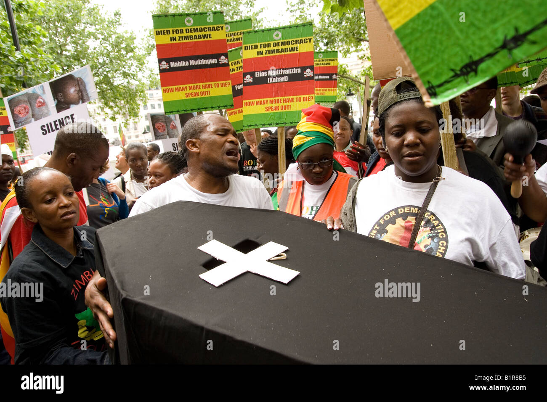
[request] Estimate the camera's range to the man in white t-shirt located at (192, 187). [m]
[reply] 1.463 m, roughly.
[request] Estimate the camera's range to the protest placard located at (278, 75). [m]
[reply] 2.238 m, roughly.
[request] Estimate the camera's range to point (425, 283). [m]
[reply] 0.920 m, roughly.
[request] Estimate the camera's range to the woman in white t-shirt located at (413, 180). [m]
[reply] 1.200 m, roughly.
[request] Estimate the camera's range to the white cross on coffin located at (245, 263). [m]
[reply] 0.989 m, roughly.
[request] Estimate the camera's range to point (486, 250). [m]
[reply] 1.069 m, roughly.
